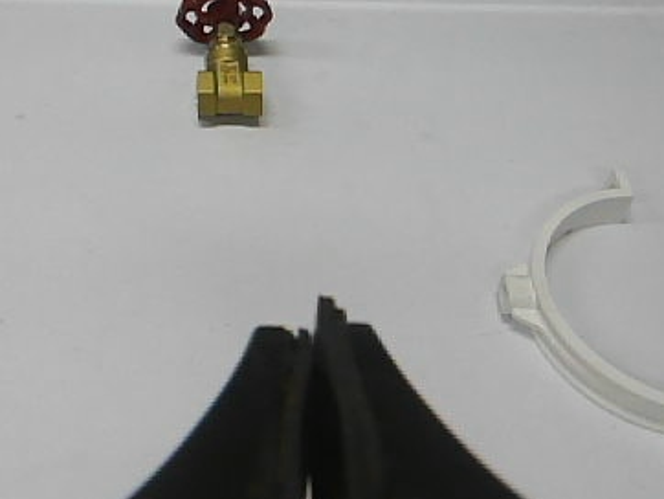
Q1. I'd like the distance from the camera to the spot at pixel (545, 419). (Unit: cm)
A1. about 38.1 cm

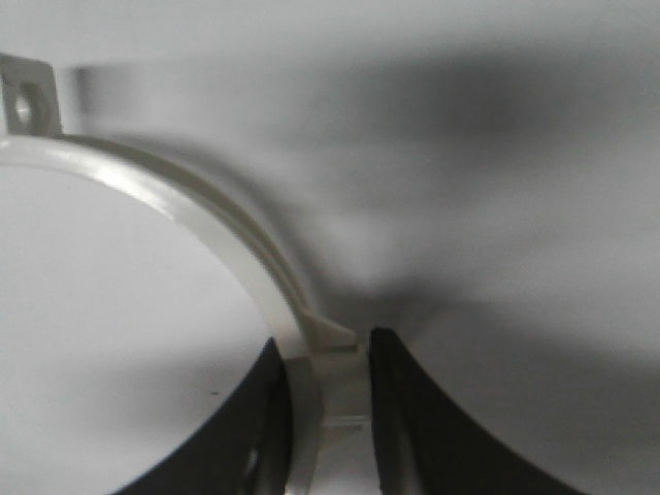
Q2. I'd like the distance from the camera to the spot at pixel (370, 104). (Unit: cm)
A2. about 12.3 cm

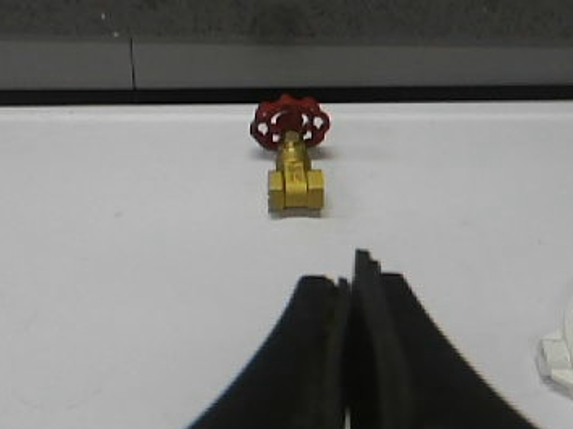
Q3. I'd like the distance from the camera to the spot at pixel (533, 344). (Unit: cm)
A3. about 41.6 cm

